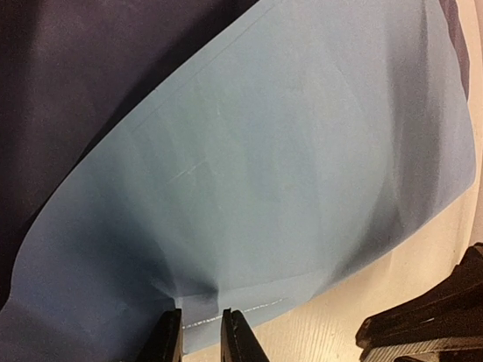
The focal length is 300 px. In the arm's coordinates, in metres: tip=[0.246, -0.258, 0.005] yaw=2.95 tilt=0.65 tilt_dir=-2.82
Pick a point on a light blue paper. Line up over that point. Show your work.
Light blue paper: pixel (307, 140)
Where the gripper would land: (194, 310)
Gap right in the image ≈ 0.052 m
Gap up in the image ≈ 0.060 m
Image right, in the arm's axes = (cos(yaw), sin(yaw)) = (cos(2.95), sin(2.95)) = (-0.982, 0.190)
Image up, in the arm's axes = (-sin(yaw), cos(yaw)) = (-0.190, -0.982)
Move = gap right × image right + gap up × image up = 0.052 × (-0.982, 0.190) + 0.060 × (-0.190, -0.982) = (-0.062, -0.049) m
Goal = tip + move = (0.246, -0.258) + (-0.062, -0.049) = (0.184, -0.307) m
Distance to move = √((-0.062)² + (-0.049)²) = 0.079 m
Already lined up (within 0.02 m)? 0.079 ≥ 0.02, so no
